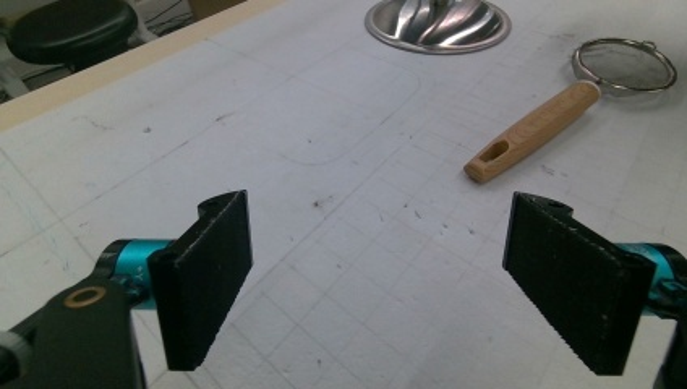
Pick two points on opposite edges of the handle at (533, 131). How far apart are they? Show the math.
Actual size: about 2.0 cm
Endpoints: (524, 119), (542, 144)
Size in pixels = sqrt((542 - 524)^2 + (144 - 119)^2) = 31 px
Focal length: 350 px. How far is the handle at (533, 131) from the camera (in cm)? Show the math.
Depth = focal length * actual size / size in pixels = 350 * 2.0 / 31 = 22.6 cm
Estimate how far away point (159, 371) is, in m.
0.146
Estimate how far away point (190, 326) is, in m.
0.070
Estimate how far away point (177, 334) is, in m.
0.070
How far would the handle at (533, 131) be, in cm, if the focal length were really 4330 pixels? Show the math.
Depth = focal length * actual size / size in pixels = 4330 * 2.0 / 31 = 279.4 cm
